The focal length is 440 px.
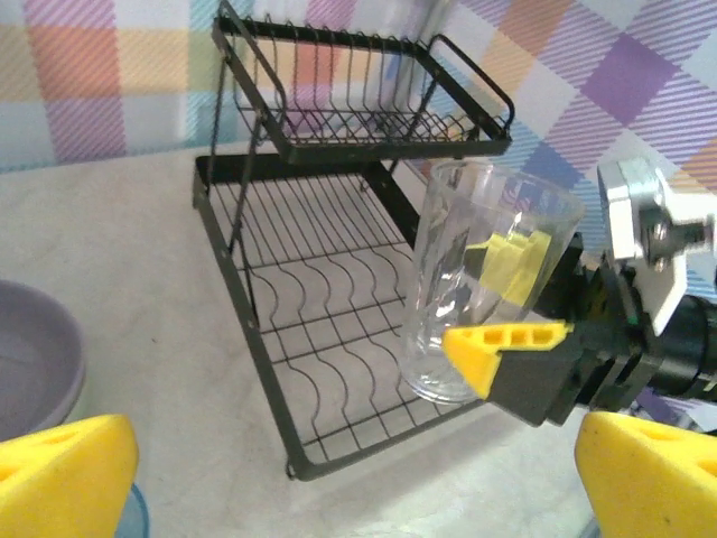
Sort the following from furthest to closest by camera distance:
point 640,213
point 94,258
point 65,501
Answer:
point 94,258
point 640,213
point 65,501

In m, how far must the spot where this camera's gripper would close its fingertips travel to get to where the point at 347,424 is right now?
0.402

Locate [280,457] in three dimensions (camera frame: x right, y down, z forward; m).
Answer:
(-0.070, 0.184, 0.431)

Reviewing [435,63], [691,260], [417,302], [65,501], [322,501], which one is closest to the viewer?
[65,501]

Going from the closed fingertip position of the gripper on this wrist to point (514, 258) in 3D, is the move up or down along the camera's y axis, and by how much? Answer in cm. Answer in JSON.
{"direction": "up", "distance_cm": 4.1}

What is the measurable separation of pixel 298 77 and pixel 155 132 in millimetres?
245

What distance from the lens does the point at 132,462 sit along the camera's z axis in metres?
0.093

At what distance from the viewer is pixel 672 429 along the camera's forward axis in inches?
3.12

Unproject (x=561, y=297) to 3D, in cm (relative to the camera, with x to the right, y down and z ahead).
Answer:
(13.3, 1.7, 27.8)

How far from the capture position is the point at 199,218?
58.7 cm

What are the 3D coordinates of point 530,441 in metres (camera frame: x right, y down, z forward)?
(0.218, 0.208, 0.534)

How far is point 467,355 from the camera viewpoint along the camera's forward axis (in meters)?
0.238

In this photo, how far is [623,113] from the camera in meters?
0.610

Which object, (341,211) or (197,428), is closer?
(197,428)

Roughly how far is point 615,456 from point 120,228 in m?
0.571

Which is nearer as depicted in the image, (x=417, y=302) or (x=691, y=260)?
(x=417, y=302)

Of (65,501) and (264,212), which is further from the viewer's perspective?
(264,212)

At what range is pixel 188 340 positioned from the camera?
1.556 ft

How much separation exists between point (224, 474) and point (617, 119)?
2.208ft

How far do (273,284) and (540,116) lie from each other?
1.639 feet

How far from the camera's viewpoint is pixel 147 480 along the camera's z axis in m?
0.382

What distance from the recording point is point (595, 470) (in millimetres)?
88

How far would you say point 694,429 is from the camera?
0.636 meters

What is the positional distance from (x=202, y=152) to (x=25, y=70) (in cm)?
23.6

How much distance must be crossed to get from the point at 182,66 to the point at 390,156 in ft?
1.217

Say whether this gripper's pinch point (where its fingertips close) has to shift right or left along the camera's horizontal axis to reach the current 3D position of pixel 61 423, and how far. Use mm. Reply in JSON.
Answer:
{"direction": "left", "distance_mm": 214}

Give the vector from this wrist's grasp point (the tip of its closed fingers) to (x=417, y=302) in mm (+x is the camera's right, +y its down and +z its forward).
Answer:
(38, -16, 170)
